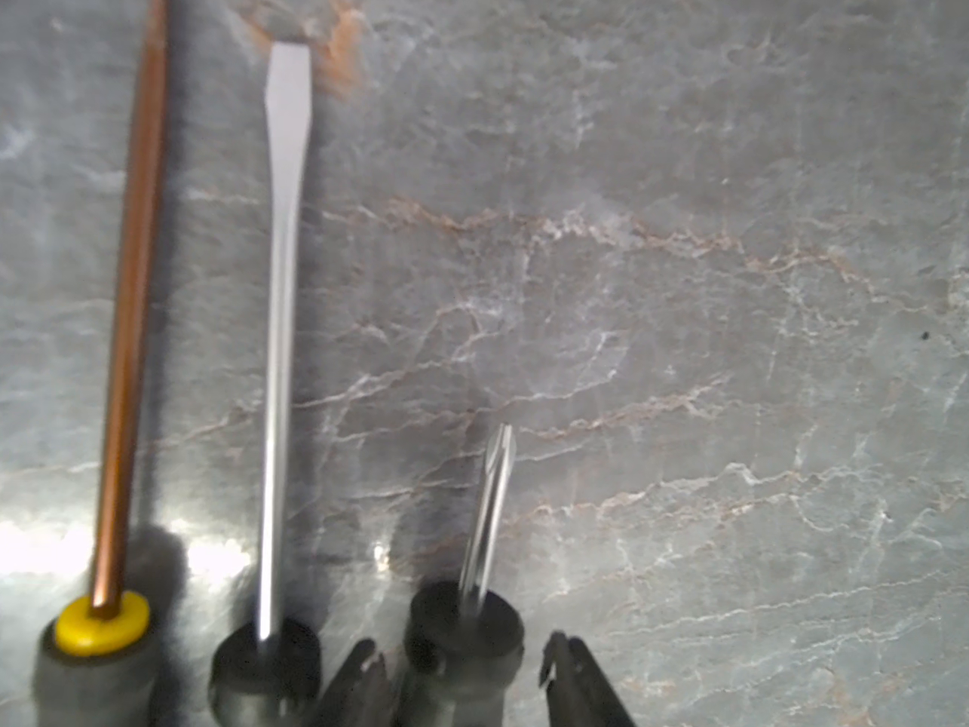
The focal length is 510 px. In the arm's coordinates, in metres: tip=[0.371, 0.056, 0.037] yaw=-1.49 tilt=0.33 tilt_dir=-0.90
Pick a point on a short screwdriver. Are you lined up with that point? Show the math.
Short screwdriver: at (454, 720)
Going straight down, the gripper lands at: (463, 665)
Offset right in the image ≈ -0.002 m
Offset up in the image ≈ -0.010 m
Image right, in the arm's axes = (cos(yaw), sin(yaw)) = (cos(-1.49), sin(-1.49)) = (0.081, -0.997)
Image up, in the arm's axes = (-sin(yaw), cos(yaw)) = (0.997, 0.081)
Move = offset right * image right + offset up * image up = -0.002 * (0.081, -0.997) + (-0.010) * (0.997, 0.081) = (-0.010, 0.001) m
Goal = tip + move = (0.371, 0.056) + (-0.010, 0.001) = (0.361, 0.057) m
Distance to move = sqrt((-0.010)^2 + 0.001^2) = 0.010 m
Lined up (within 0.02 m)? 0.010 < 0.02, so yes
